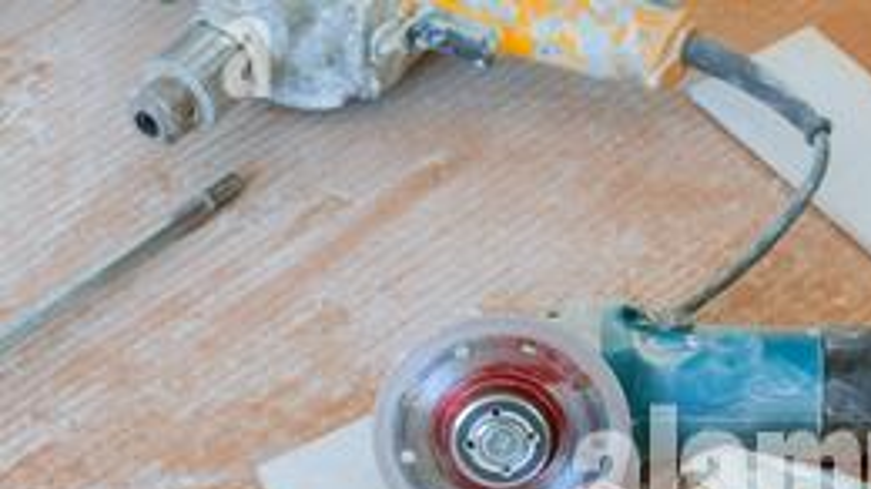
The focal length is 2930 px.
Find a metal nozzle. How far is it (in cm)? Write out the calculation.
Pixel: (185, 85)
Endpoints: (149, 135), (222, 35)
Apparent size = sqrt((222 - 149)**2 + (135 - 35)**2) = 124 px
Actual size ~ 6.1 cm
Depth = focal length * actual size / apparent size = 2930 * 6.1 / 124 = 144.1 cm
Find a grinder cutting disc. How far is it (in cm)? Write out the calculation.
Pixel: (500, 430)
Endpoints: (380, 467), (621, 396)
Apparent size = sqrt((621 - 380)**2 + (467 - 396)**2) = 251 px
Actual size ~ 11.2 cm
Depth = focal length * actual size / apparent size = 2930 * 11.2 / 251 = 130.7 cm
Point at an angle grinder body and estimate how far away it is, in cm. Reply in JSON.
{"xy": [678, 400], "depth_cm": 132.2}
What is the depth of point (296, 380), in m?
1.401
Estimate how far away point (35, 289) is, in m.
1.424
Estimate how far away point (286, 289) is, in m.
1.433
